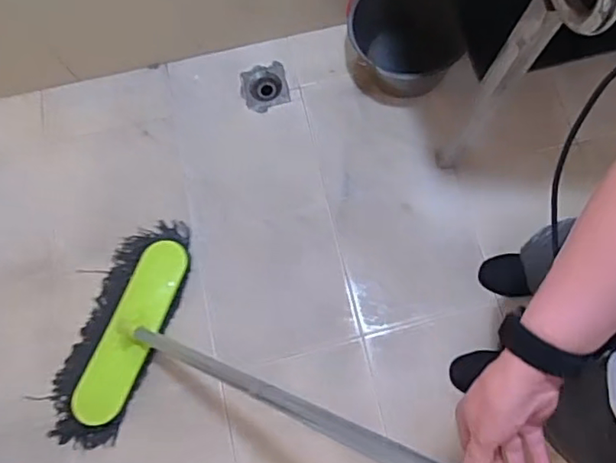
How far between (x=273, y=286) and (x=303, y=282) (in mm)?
64

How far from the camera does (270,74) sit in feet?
4.57

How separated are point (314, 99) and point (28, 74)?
64.5cm

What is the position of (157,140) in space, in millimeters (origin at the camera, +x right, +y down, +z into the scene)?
(-343, -212, 1360)

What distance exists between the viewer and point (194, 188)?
52.42 inches

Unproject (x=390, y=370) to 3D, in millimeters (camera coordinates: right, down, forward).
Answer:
(176, 288, 1230)

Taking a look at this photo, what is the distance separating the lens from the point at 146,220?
1330mm

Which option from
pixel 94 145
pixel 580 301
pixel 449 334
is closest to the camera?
pixel 580 301

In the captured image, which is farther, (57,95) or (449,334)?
(57,95)

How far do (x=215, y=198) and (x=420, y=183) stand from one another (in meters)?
0.47

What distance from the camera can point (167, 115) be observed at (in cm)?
137.7

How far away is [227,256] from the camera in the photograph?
129.5cm

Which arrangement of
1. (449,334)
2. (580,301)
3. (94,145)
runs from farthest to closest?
(94,145) → (449,334) → (580,301)

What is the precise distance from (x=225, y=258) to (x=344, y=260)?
0.847 feet

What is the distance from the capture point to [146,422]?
123.2 cm

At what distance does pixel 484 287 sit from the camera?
4.064ft

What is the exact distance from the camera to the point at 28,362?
4.273 feet

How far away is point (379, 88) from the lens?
4.423ft

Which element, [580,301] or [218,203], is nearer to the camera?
[580,301]

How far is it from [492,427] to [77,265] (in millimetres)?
1096

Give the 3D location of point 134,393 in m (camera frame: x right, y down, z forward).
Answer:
(-0.343, 0.322, 1.241)

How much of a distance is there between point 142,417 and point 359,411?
0.43 meters
